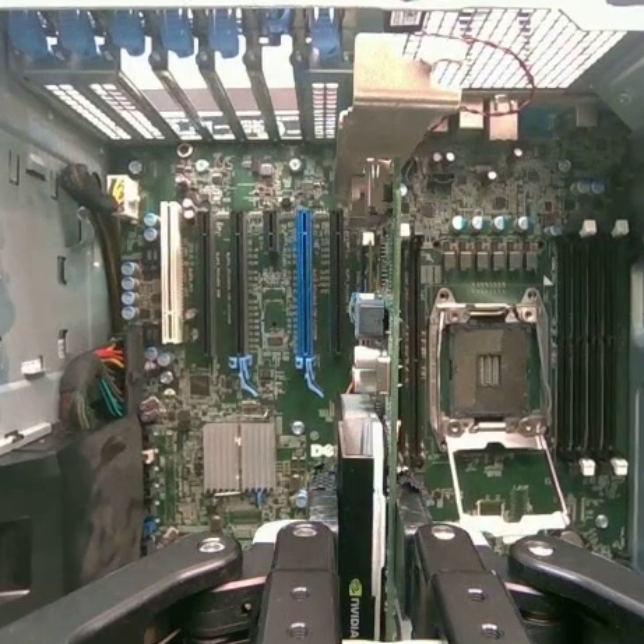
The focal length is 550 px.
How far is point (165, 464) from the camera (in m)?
0.348
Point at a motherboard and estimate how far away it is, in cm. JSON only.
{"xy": [270, 288], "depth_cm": 34.7}
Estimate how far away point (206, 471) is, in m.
0.343
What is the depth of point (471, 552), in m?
0.099
